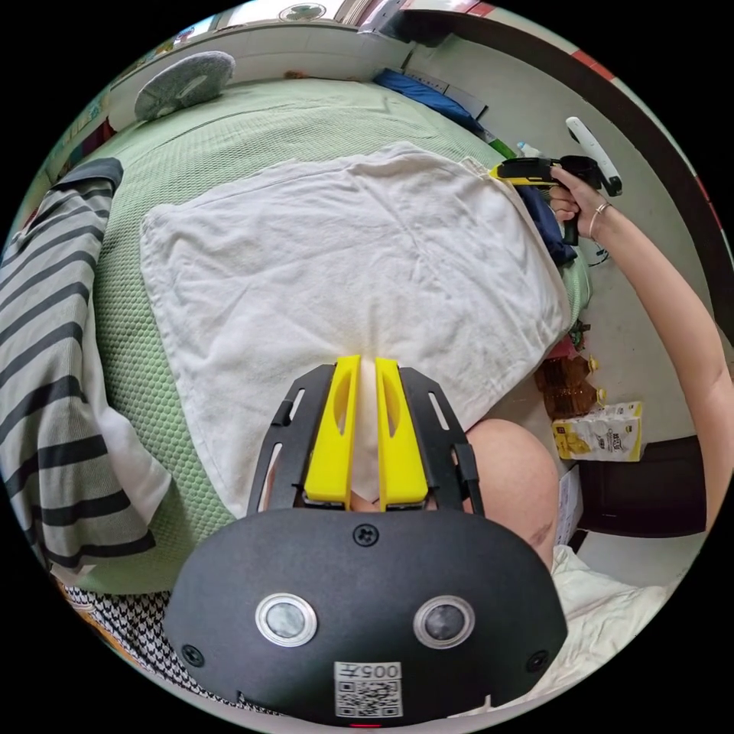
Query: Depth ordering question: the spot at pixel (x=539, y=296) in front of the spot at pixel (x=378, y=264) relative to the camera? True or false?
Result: False.
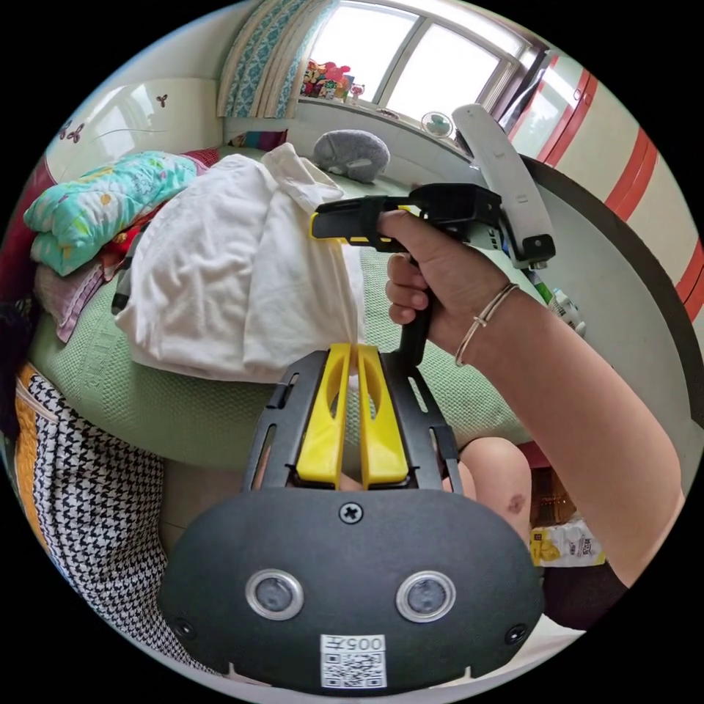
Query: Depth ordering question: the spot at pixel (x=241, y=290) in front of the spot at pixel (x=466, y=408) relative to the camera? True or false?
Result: True.
